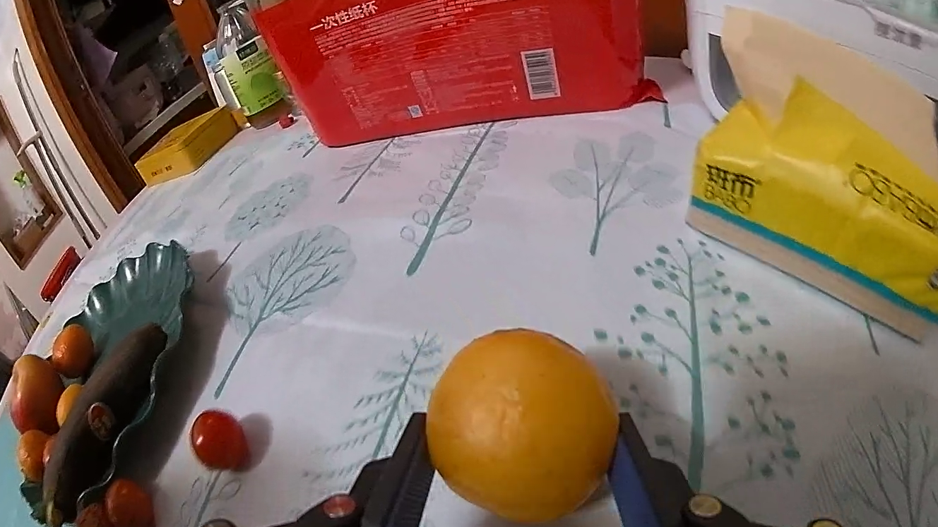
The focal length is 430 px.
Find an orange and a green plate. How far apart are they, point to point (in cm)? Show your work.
Orange: at (520, 431), depth ~ 9.5 cm
Green plate: at (151, 285), depth ~ 24.9 cm
Difference across the image ~ 29.5 cm
Depth difference = 24.9 - 9.5 = 15.4 cm
Distance = sqrt(difference across the image**2 + depth difference**2) = sqrt(29.5**2 + 15.4**2) = 33.3 cm
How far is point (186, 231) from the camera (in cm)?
31.8
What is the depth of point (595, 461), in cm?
10.0
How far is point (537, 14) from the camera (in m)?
0.230
